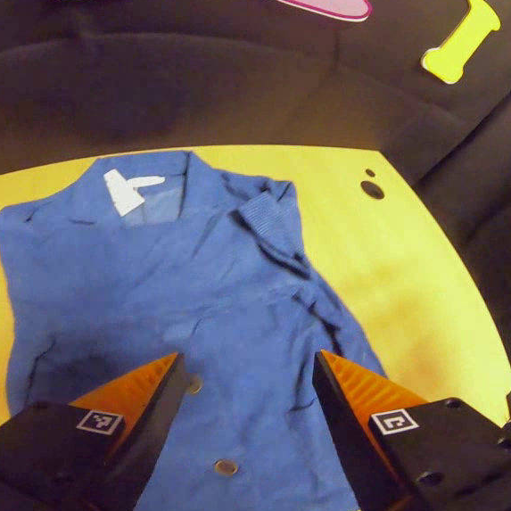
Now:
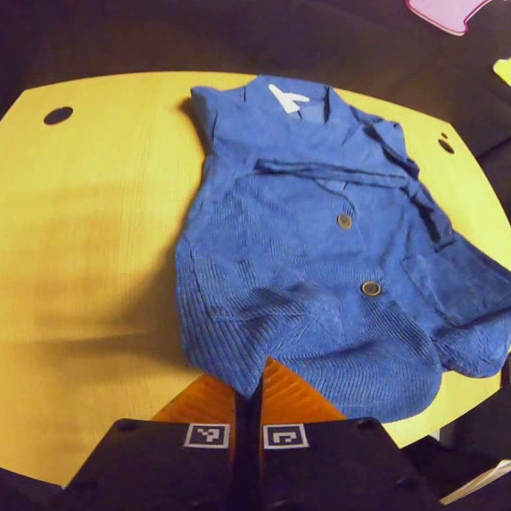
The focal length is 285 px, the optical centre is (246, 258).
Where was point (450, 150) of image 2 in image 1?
[379, 193]
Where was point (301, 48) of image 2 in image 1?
[139, 109]
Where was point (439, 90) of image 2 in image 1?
[351, 113]
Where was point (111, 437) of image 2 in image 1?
on the gripper
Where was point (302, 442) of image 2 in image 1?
on the gripper
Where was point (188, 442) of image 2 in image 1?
on the gripper
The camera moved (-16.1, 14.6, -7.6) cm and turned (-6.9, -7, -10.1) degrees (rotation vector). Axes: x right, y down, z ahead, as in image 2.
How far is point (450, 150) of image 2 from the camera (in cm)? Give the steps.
In image 1: (379, 193)
Lens distortion: too large to triangulate
Depth ≈ 50.9 cm
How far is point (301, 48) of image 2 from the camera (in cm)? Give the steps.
In image 1: (139, 109)
Lens distortion: too large to triangulate
Depth ≈ 37.3 cm
